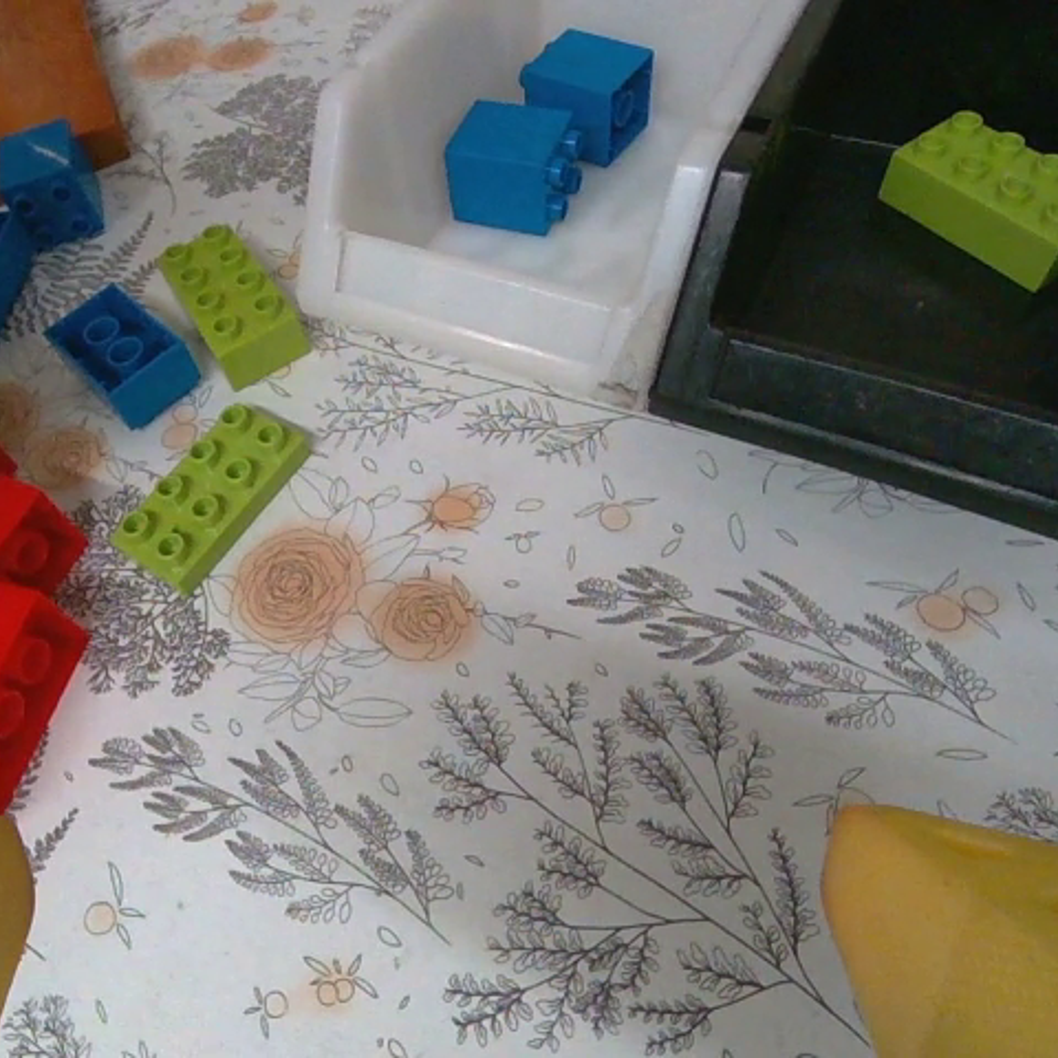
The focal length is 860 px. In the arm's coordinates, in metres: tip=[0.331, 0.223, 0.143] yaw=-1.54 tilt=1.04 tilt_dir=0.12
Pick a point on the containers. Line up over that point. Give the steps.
Containers: pixel (455, 274)
Going straight down, the gripper lands at: (510, 989)
Gap right in the picture: about 0.001 m
Gap up in the picture: about 0.187 m
Picture right, in the arm's axes = (cos(yaw), sin(yaw)) = (cos(-1.54), sin(-1.54)) = (0.031, -1.000)
Picture up, in the arm's axes = (-sin(yaw), cos(yaw)) = (1.000, 0.031)
Move = gap right * picture right + gap up * picture up = 0.001 * (0.031, -1.000) + 0.187 * (1.000, 0.031) = (0.187, 0.005) m
New position = tip + move = (0.331, 0.223) + (0.187, 0.005) = (0.518, 0.228) m
Length of the move = sqrt(0.187^2 + 0.005^2) = 0.187 m
Lined up already (within 0.02 m)? 0.187 >= 0.02, so no
